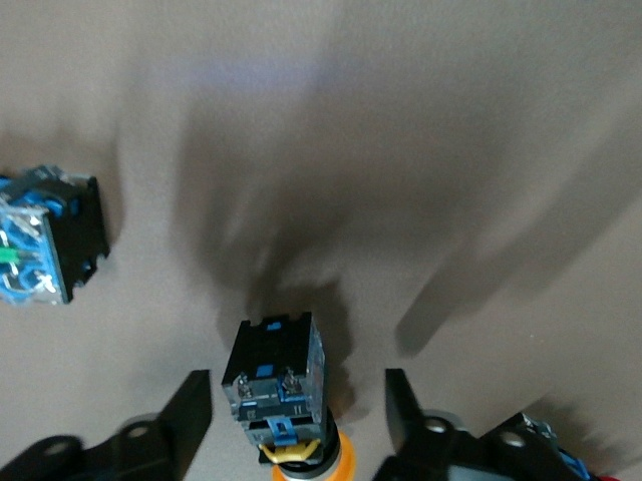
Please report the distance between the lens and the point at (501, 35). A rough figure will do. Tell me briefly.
The camera is 0.10 metres from the point at (501, 35).
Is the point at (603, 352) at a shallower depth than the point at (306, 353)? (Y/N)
N
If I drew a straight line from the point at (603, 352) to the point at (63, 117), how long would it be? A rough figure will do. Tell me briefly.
They're about 0.22 metres apart.
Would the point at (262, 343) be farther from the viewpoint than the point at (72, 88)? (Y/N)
Y
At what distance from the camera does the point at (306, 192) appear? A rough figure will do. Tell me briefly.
0.13 metres, roughly.
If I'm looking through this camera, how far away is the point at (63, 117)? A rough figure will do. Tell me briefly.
That's 0.12 metres.
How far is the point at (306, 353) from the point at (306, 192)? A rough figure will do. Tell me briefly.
My estimate is 0.06 metres.
